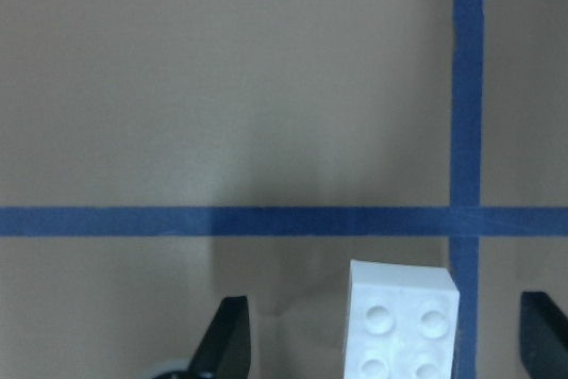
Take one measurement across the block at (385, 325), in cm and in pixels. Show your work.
True size ≈ 3.1 cm
Edges: (347, 323), (454, 330)
Size in the image = √((454 - 347)² + (330 - 323)²) = 107 px
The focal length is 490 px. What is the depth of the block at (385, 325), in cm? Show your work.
Depth = focal length × true size / size in the image = 490 × 3.1 / 107 = 14.2 cm
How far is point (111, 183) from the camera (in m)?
0.163
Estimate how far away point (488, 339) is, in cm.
16.8
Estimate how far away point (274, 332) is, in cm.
16.7
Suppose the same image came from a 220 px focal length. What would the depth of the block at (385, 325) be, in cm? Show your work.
Depth = focal length × true size / size in the image = 220 × 3.1 / 107 = 6.4 cm
